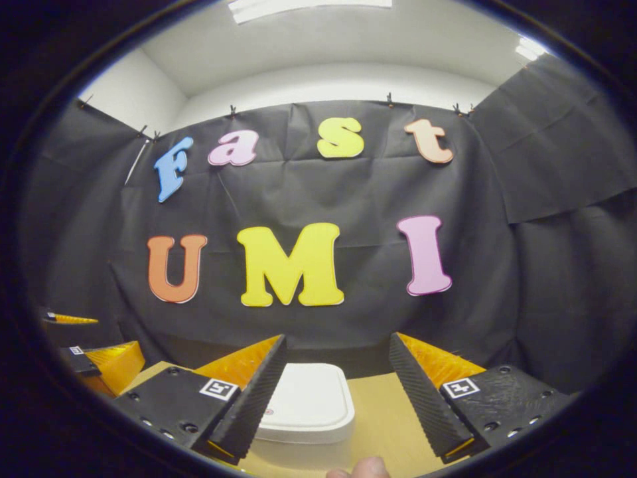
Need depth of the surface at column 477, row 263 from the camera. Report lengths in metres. 0.600m
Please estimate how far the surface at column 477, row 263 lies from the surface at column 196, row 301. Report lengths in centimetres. 104.7cm
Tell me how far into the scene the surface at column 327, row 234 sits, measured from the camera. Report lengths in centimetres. 68.7cm
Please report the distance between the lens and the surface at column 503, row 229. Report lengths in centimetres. 59.7cm
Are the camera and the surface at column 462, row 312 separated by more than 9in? yep
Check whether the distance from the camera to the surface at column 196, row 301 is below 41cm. nope
